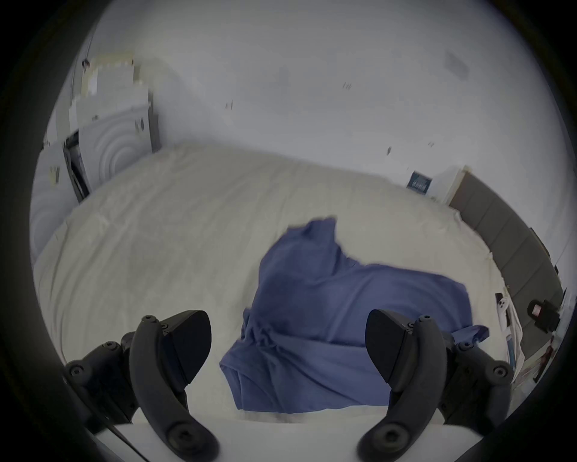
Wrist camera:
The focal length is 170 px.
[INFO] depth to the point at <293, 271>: 29.8 centimetres.
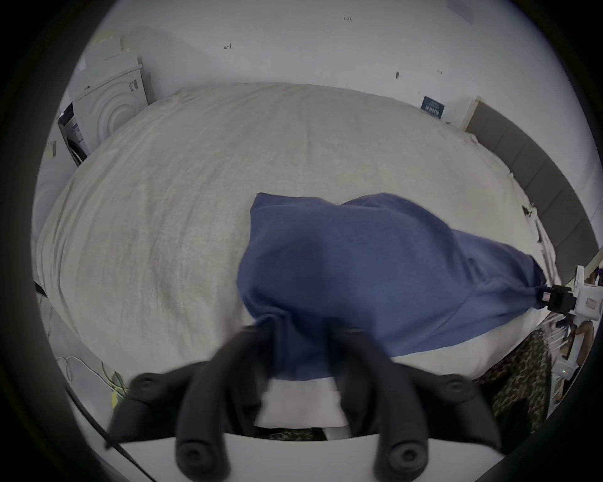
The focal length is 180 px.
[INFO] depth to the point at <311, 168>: 22.3 centimetres.
